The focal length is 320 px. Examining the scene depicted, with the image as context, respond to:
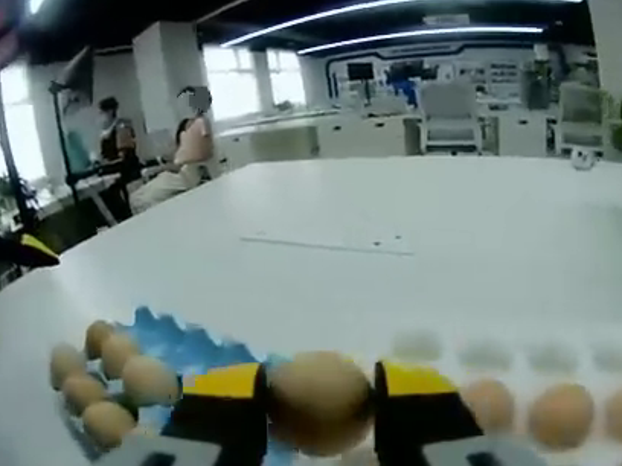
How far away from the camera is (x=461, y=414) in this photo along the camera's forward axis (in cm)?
6.7

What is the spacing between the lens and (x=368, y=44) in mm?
5762

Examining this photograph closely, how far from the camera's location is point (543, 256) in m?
0.320

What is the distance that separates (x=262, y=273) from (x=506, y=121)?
2.300 m

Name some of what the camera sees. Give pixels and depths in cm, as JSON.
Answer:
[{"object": "white tray", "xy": [546, 364], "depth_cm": 15.7}]

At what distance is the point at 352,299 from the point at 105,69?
5.207 metres

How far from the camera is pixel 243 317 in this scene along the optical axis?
328 mm

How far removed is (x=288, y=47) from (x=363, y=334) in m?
6.694

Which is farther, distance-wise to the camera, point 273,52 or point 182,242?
point 273,52

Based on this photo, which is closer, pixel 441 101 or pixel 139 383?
pixel 139 383

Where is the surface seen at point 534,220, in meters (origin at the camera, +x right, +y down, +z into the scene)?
(0.344, -0.015, 0.408)

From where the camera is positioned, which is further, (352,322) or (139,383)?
(352,322)

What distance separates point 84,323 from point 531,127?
2566 millimetres

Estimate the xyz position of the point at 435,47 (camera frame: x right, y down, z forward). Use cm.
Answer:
(255.0, -379.7, 543.8)

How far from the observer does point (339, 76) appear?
5781mm

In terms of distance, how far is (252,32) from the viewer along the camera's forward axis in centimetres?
476.9

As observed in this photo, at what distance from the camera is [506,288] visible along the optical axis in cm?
28.7

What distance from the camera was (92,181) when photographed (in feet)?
6.033
